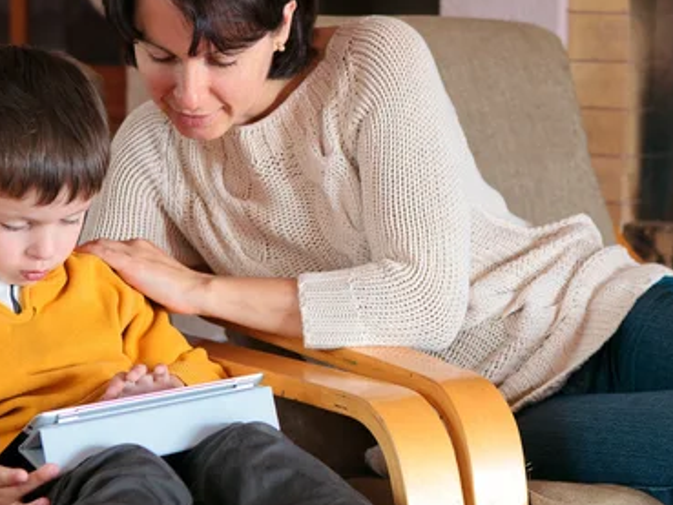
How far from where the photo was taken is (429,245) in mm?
1722

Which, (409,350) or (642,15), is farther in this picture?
(642,15)

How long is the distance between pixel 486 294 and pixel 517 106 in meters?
0.53

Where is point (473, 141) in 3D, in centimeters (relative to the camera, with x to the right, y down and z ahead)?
(20, -16, 224)

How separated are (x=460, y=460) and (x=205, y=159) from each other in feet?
1.82

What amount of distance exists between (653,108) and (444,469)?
176cm

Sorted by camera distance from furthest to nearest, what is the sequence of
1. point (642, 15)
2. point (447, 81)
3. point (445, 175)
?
point (642, 15) > point (447, 81) > point (445, 175)

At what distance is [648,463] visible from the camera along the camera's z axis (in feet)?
5.21

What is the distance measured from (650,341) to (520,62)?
636mm

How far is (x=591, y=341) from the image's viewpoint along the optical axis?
1.84 meters

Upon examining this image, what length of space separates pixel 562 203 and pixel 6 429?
1.05m

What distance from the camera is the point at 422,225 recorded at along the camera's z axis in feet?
5.64

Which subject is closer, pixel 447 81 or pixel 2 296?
pixel 2 296

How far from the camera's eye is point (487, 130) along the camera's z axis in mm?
2254

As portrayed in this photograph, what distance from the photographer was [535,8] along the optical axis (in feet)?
9.91

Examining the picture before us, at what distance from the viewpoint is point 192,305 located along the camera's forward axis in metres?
1.72

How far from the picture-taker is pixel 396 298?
67.5 inches

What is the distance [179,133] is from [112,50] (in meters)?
2.29

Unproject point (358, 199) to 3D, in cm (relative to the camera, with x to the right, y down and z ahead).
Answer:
(3, -6, 179)

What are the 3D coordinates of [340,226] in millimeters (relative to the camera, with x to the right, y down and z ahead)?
(4, -30, 1822)

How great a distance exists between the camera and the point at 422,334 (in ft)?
5.68

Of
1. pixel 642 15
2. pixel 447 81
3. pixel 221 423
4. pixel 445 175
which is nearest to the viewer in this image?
pixel 221 423

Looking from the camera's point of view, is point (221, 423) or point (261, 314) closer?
point (221, 423)
